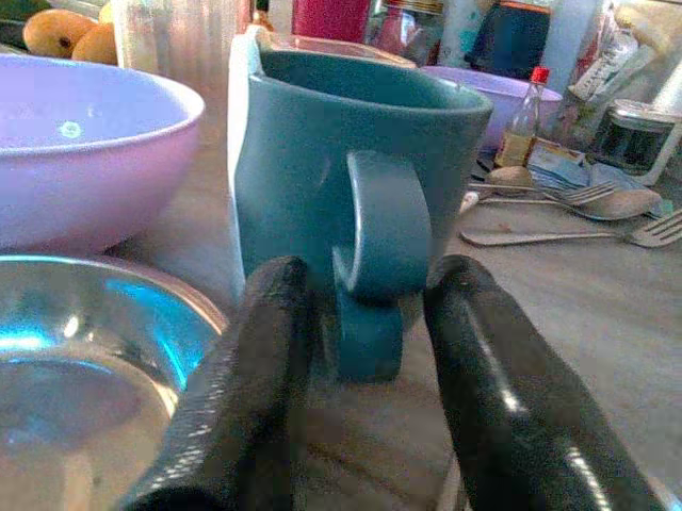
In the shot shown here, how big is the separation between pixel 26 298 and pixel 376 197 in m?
0.123

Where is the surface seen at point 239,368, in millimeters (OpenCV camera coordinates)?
(-14, 17, 60)

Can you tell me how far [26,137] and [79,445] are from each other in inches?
6.78

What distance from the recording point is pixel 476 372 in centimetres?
6.5

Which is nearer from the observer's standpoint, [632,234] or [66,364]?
[66,364]

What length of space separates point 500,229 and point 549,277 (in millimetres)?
54

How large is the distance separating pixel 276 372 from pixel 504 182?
1.088ft

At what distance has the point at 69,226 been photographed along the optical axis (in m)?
0.143

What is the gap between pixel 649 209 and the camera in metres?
0.333

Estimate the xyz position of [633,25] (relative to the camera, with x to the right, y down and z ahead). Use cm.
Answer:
(28.7, -22.2, 42.4)

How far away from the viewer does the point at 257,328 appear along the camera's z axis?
6.8 centimetres

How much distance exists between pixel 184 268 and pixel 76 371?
0.218ft

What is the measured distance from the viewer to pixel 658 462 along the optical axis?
0.475 ft

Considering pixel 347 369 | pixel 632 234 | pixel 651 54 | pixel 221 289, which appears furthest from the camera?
pixel 651 54

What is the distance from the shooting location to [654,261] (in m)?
0.273

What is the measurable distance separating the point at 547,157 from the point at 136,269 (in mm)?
399

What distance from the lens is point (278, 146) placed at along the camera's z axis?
4.07 inches

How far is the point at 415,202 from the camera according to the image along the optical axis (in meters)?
0.090

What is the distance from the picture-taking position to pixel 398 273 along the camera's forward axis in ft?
0.275

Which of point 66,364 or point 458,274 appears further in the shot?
point 66,364

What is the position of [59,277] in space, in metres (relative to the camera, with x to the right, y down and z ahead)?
(-0.091, 0.009, 0.139)

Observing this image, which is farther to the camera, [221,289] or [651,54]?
[651,54]

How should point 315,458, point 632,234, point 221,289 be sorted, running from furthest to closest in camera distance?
point 632,234 → point 221,289 → point 315,458
